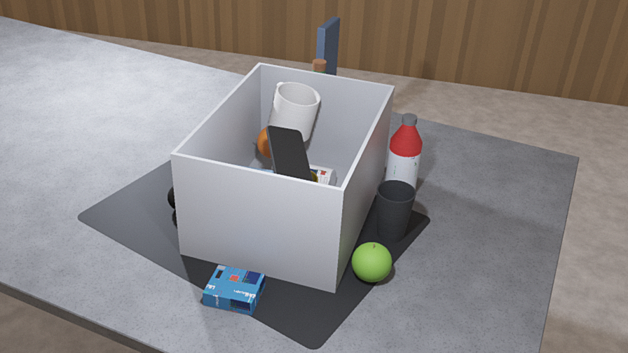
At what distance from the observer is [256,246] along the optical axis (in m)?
1.114

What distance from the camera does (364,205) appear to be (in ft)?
4.091

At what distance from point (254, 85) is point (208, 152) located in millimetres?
232

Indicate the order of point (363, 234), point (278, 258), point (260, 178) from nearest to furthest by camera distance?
point (260, 178)
point (278, 258)
point (363, 234)

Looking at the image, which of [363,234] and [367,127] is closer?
[363,234]

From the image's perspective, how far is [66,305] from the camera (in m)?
1.067

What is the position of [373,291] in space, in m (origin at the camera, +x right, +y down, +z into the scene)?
(0.106, 0.203, 1.127)

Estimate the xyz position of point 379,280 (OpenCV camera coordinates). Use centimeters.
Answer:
(11.6, 18.4, 112.5)

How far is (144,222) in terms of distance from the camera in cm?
125.7

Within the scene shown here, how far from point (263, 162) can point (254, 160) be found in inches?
1.00

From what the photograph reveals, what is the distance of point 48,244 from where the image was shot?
1.193 metres

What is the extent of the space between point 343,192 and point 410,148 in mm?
329

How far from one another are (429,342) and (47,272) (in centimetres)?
67.5

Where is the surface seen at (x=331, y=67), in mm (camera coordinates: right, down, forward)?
(73, -466, 2725)

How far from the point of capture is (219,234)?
112.7 cm

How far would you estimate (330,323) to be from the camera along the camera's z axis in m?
1.057

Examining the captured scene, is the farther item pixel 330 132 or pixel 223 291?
pixel 330 132

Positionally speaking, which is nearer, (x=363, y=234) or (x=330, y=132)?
(x=363, y=234)

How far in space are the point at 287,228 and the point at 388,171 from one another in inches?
13.61

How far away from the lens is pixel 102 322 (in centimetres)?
103.9

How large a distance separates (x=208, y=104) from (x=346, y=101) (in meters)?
0.475

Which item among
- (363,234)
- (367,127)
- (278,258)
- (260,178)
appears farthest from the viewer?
(367,127)

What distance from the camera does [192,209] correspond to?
1113 mm
